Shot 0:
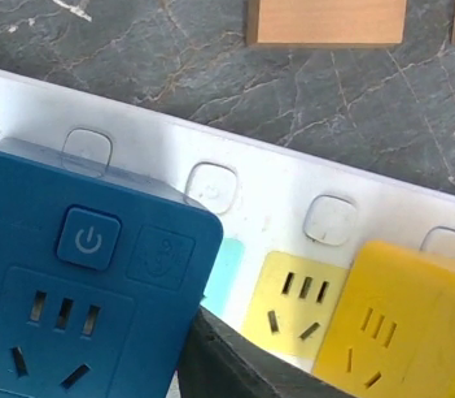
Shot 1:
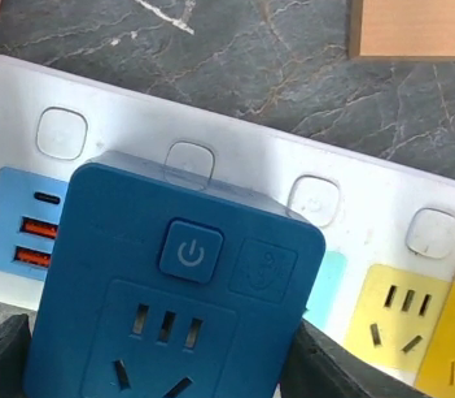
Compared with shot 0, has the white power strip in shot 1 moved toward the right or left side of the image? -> Right
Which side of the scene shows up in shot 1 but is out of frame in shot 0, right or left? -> Left
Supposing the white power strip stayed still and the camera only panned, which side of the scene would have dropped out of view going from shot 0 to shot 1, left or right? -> Right
